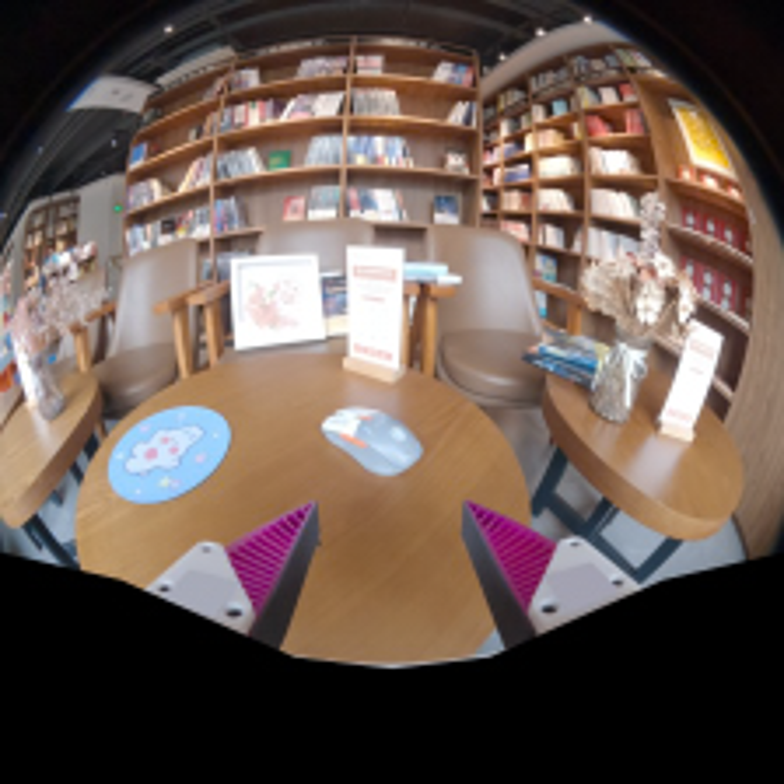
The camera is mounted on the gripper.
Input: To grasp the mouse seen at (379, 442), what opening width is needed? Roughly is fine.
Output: Roughly 6 centimeters
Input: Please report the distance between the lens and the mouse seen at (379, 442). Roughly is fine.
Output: Roughly 33 centimeters
